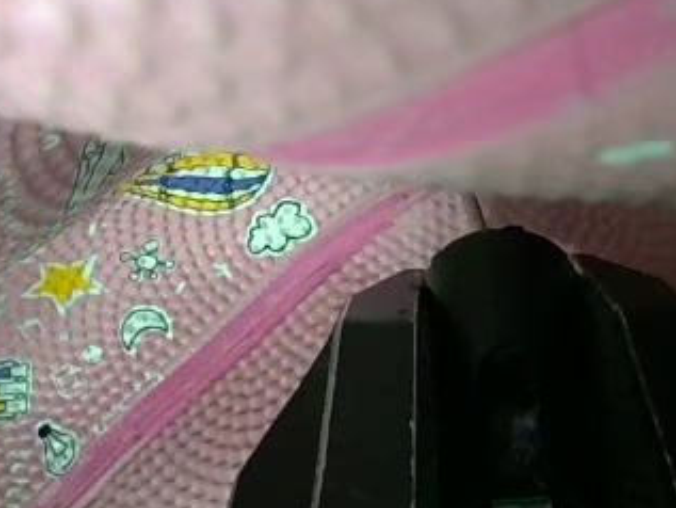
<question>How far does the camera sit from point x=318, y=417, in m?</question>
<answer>approx. 0.069 m</answer>
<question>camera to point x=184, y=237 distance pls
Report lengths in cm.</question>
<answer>approx. 12.2 cm</answer>
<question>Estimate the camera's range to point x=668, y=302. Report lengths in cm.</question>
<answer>approx. 7.5 cm</answer>
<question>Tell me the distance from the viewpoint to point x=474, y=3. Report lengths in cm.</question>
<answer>approx. 6.1 cm</answer>
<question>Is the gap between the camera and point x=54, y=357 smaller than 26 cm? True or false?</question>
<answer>true</answer>
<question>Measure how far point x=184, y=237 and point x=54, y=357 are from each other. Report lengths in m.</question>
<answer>approx. 0.025 m</answer>
